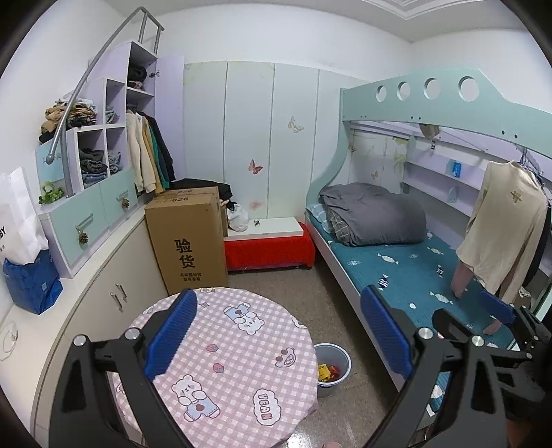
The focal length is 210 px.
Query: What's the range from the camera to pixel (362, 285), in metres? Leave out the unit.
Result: 1.112
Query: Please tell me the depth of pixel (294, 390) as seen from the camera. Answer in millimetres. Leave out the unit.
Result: 384
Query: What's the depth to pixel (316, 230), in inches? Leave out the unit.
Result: 70.3
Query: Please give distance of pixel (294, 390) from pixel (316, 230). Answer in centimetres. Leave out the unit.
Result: 147.9
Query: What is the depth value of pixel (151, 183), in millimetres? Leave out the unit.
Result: 1183
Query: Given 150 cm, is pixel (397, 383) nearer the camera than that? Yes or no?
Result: Yes.
